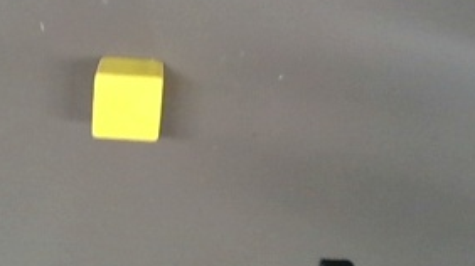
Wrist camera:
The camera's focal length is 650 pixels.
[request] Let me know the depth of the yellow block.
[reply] 47.3 centimeters
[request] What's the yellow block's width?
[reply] 4.9 centimeters
